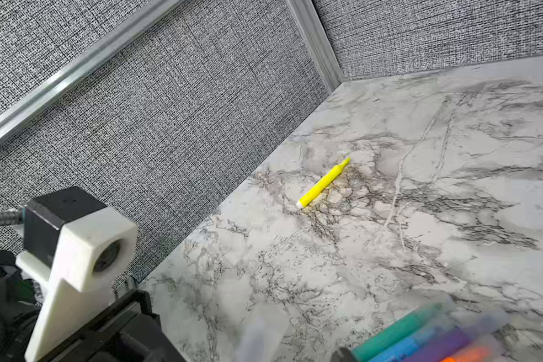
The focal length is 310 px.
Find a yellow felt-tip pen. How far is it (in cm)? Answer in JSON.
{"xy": [334, 172], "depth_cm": 52.9}
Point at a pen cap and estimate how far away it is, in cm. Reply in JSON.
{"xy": [487, 349], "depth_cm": 24.2}
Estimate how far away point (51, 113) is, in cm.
60.3
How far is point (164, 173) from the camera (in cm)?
72.5
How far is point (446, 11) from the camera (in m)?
0.564
